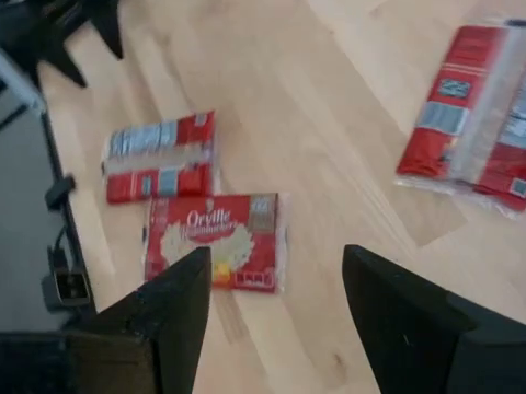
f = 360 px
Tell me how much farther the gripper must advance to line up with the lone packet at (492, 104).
Roughly 22.9 centimeters ahead of the tips.
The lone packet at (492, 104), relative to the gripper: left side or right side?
Right for the lone packet at (492, 104).
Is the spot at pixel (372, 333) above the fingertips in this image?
No.
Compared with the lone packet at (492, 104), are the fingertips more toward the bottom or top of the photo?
The fingertips are closer to the bottom edge than the lone packet at (492, 104).
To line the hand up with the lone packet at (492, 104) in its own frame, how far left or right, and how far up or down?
Move 21.4 centimeters to the right and 2.4 centimeters up.
